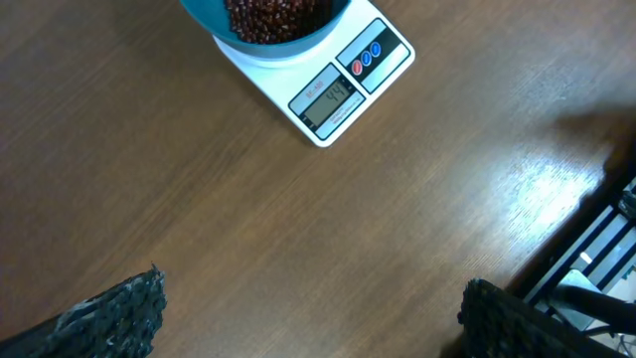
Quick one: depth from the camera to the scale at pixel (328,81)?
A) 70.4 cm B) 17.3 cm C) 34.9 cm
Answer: C)
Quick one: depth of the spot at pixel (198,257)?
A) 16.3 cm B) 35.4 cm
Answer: B)
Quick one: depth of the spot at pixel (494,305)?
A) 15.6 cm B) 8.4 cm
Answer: B)
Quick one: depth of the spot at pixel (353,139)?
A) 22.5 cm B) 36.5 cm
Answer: B)
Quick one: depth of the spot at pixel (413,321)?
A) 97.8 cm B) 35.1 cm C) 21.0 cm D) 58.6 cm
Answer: B)
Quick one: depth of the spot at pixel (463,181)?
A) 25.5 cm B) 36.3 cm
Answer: B)
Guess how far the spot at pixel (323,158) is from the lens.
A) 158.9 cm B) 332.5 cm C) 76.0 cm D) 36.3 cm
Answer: D)
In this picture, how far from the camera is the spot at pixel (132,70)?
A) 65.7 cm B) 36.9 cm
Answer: B)
